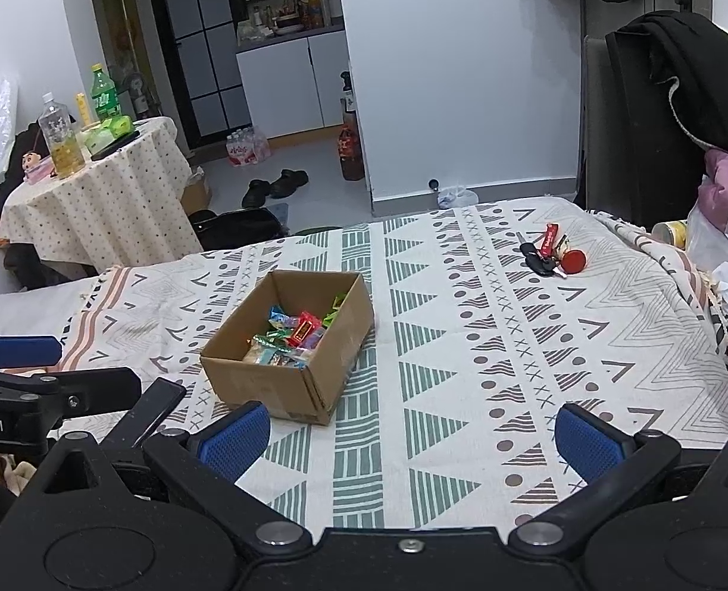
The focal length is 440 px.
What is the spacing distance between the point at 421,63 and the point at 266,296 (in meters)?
1.307

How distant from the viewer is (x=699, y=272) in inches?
22.05

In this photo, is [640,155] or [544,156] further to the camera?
[544,156]

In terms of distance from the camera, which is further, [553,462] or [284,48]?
[284,48]

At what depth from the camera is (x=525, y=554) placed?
50 mm

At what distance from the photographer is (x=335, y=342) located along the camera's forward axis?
0.539 metres

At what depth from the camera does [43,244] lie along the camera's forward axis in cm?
96.6

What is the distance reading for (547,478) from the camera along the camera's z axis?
40.8cm

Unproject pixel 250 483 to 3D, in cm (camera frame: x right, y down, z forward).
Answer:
(-13.7, 21.9, 47.7)

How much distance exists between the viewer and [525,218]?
823mm

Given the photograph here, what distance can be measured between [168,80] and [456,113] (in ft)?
8.712

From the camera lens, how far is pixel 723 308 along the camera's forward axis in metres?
0.535

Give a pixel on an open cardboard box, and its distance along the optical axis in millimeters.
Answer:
(285,379), 484 millimeters

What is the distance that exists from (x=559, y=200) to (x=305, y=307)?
0.563 m

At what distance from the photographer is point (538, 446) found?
44.3 centimetres

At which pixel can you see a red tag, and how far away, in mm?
(573,261), 661 mm

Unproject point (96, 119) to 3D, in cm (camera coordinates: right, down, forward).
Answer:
(-88.4, -56.5, 117.4)

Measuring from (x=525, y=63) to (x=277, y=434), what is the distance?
1.660 metres

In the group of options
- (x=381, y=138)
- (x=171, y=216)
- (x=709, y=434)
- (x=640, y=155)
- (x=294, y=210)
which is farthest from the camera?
(x=294, y=210)
